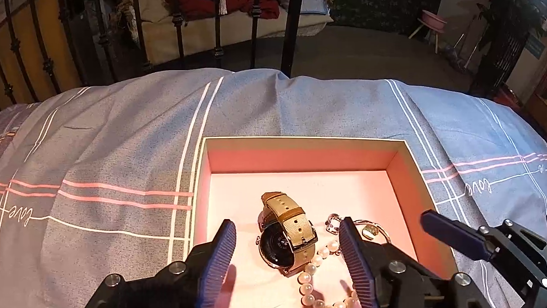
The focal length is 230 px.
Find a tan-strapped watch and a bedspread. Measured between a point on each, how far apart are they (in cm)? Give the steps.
Tan-strapped watch: pixel (287, 238), depth ≈ 14.0 cm
Bedspread: pixel (109, 143), depth ≈ 20.7 cm
Offset across the image ≈ 21.1 cm
Depth offset = 20.7 − 14.0 = 6.7 cm
Distance = √(offset across the image² + depth offset²) = √(21.1² + 6.7²) = 22.1 cm
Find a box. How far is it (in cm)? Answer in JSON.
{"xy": [370, 179], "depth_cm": 24.4}
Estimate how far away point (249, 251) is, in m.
0.181
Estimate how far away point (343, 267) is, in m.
0.182
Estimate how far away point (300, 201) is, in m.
0.217
